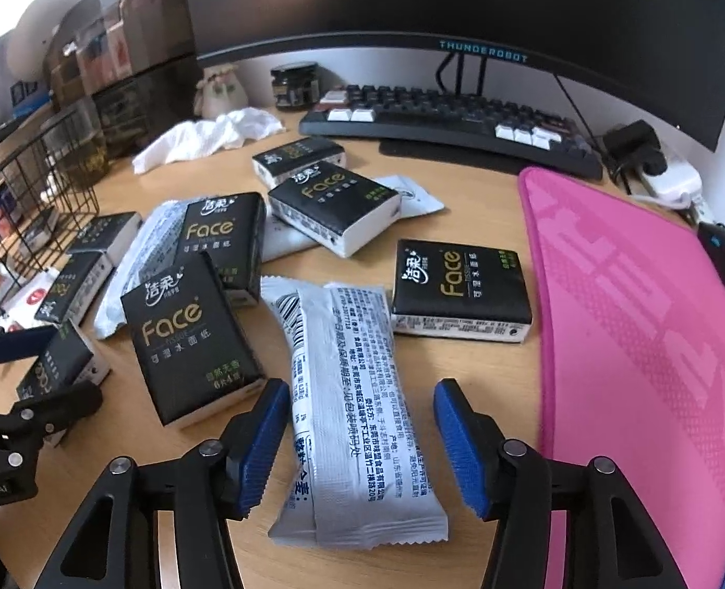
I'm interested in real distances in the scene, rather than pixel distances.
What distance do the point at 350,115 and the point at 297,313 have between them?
0.812ft

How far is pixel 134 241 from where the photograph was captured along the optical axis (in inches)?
6.56

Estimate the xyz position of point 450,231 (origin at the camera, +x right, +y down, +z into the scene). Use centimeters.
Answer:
(5.5, -4.0, 19.5)

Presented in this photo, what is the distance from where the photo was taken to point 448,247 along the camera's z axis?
0.506 feet

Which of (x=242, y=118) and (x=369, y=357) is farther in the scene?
(x=242, y=118)

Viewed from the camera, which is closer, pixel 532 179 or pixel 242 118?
pixel 532 179

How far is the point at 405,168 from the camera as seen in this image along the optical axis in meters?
0.25

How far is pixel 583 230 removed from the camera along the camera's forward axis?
0.19m

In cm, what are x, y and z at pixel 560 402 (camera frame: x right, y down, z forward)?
(8.7, 4.7, 11.6)

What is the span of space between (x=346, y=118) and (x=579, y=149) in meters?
0.24

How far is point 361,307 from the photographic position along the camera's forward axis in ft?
0.43

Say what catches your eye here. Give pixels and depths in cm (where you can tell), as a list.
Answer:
- pink mat (638, 348)
- keyboard (455, 127): 26.5 cm
- white snack packet (351, 411): 10.0 cm

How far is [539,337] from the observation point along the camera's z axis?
0.14 metres

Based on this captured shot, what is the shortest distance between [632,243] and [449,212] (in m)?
0.16

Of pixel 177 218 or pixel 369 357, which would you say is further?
pixel 177 218

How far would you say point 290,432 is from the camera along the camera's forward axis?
0.380 feet

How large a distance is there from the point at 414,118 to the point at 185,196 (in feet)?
0.73

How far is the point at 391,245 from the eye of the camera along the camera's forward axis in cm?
18.7
